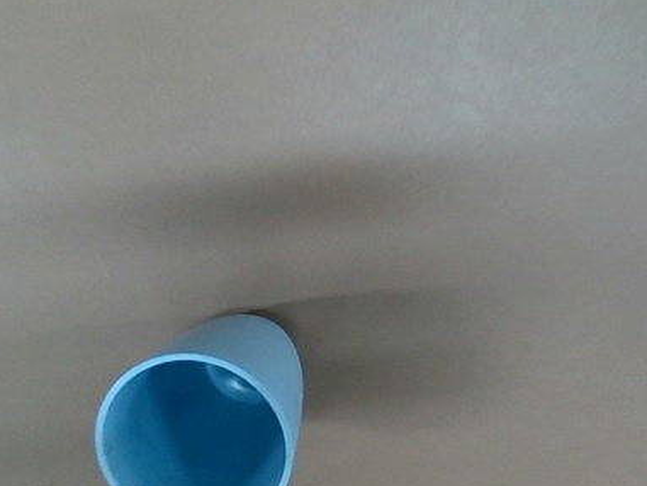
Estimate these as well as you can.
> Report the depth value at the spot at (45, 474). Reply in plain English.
In camera coordinates, the spot at (45, 474) has a depth of 15.1 inches.
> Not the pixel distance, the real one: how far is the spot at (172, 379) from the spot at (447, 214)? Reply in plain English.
A straight line from the spot at (172, 379) to the spot at (447, 214) would be 6.5 inches long.
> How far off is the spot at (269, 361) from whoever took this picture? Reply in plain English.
The estimated depth of the spot at (269, 361) from the camera is 11.2 inches.
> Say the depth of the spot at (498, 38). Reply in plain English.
The spot at (498, 38) appears at a camera distance of 12.8 inches.
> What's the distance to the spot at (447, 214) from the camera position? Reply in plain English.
Measured from the camera, the spot at (447, 214) is 13.4 inches away.
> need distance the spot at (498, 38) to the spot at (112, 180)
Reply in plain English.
The direct distance between the spot at (498, 38) and the spot at (112, 180) works out to 8.2 inches.
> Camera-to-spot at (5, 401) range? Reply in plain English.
The distance between the lens and the spot at (5, 401) is 14.9 inches.
